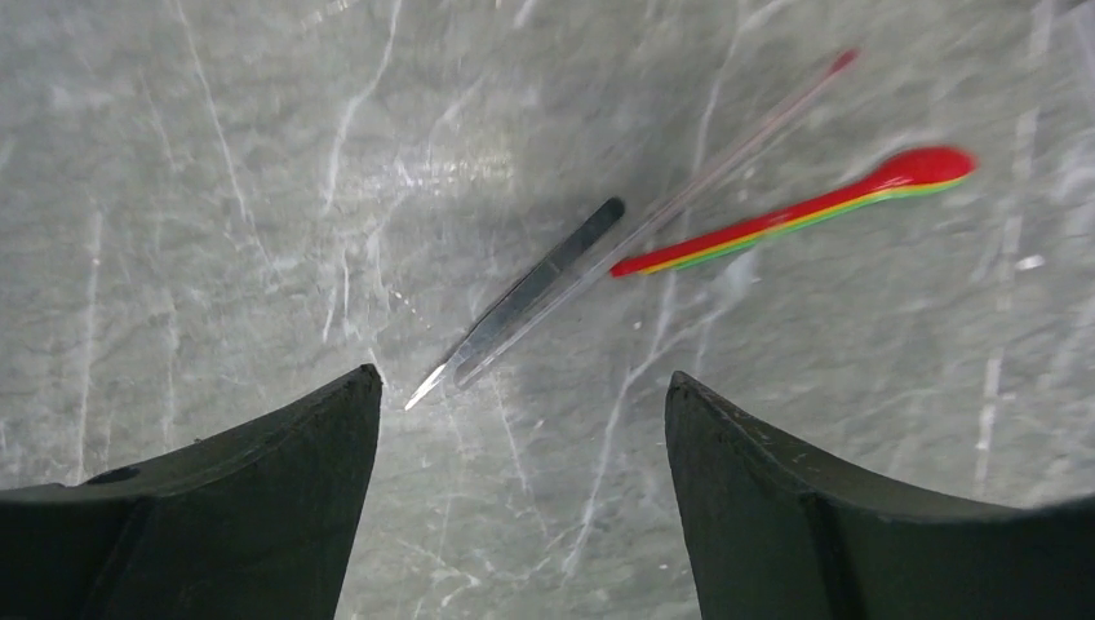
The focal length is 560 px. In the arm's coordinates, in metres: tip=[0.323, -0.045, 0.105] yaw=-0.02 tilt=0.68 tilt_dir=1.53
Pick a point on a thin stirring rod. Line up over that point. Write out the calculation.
Thin stirring rod: pixel (785, 113)
Spot straight below the gripper: (529, 312)
Error right in the picture ≈ 0.098 m
Error up in the picture ≈ 0.080 m
Picture right, in the arm's axes = (cos(yaw), sin(yaw)) = (cos(-0.02), sin(-0.02)) = (1.000, -0.020)
Picture up, in the arm's axes = (-sin(yaw), cos(yaw)) = (0.020, 1.000)
Move = error right × picture right + error up × picture up = 0.098 × (1.000, -0.020) + 0.080 × (0.020, 1.000) = (0.100, 0.078) m
New position = tip + move = (0.323, -0.045) + (0.100, 0.078) = (0.423, 0.033) m
Distance to move = √(0.100² + 0.078²) = 0.127 m
Lined up before moving (within 0.02 m)? 0.127 ≥ 0.02, so no
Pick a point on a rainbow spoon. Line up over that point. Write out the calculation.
Rainbow spoon: pixel (925, 171)
Spot straight below the gripper: (529, 312)
Error right in the picture ≈ 0.153 m
Error up in the picture ≈ 0.059 m
Picture right, in the arm's axes = (cos(yaw), sin(yaw)) = (cos(-0.02), sin(-0.02)) = (1.000, -0.020)
Picture up, in the arm's axes = (-sin(yaw), cos(yaw)) = (0.020, 1.000)
Move = error right × picture right + error up × picture up = 0.153 × (1.000, -0.020) + 0.059 × (0.020, 1.000) = (0.154, 0.056) m
New position = tip + move = (0.323, -0.045) + (0.154, 0.056) = (0.477, 0.011) m
Distance to move = √(0.154² + 0.056²) = 0.164 m
Lined up before moving (within 0.02 m)? 0.164 ≥ 0.02, so no
